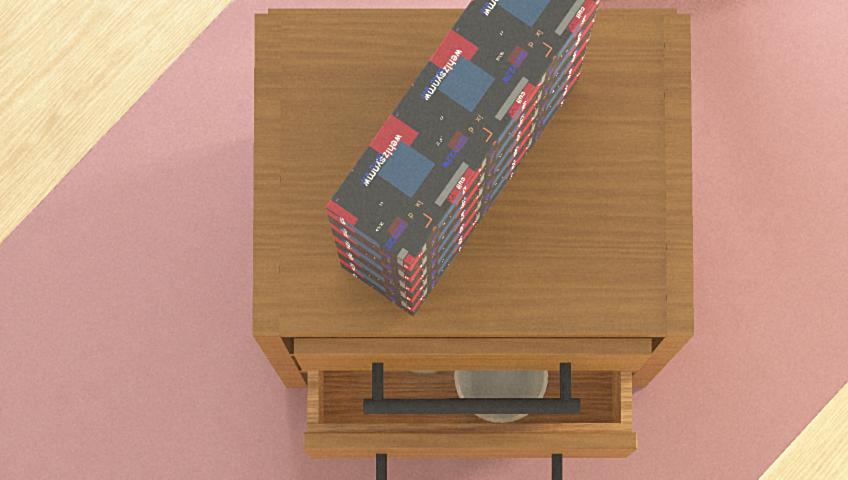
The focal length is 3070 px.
Between the surface at (352, 164) and the box at pixel (456, 141), what's the distance in centimetres? No need to be exact.
The direct distance between the surface at (352, 164) and the box at pixel (456, 141) works out to 31 cm.
Quick one: depth of the box at pixel (456, 141) in centimetres? No need to be exact.
The z-distance from the camera to the box at pixel (456, 141) is 175 cm.
Is the surface at (717, 135) more in the foreground than the surface at (352, 164)? Reply YES or NO.
NO
Quick one: depth of the surface at (287, 379) in centimetres? No need to be exact.
The range from the camera to the surface at (287, 379) is 242 cm.
Range to the surface at (466, 403) in centimetres? No need to be exact.
From where the picture was taken, the surface at (466, 403) is about 212 cm away.
depth of the surface at (375, 120)
(Unit: centimetres) No need to be exact.
The distance between the camera and the surface at (375, 120) comes out to 206 cm.
In this picture, how far from the camera is the surface at (51, 366) in centimetres? No need to be exact.
The surface at (51, 366) is at a depth of 251 cm.
